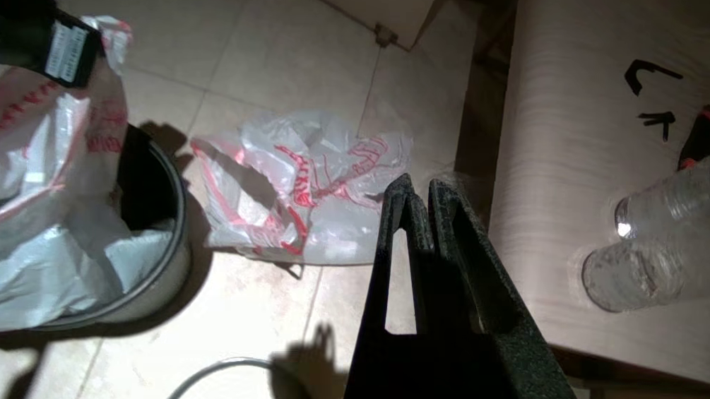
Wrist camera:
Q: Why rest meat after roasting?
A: To keep it juicy
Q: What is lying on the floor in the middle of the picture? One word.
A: Bag
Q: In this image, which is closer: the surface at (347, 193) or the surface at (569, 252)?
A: the surface at (569, 252)
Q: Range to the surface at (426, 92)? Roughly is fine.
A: about 0.98 m
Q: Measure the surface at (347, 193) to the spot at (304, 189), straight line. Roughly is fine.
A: about 0.18 m
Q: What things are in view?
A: A lined bin, plastic bags with red print, two clear bottles or cups, small black pieces on a pale surface, a tiled floor and a black gripper.
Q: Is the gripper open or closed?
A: Nearly closed
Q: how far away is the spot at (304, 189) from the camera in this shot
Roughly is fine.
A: about 0.62 m
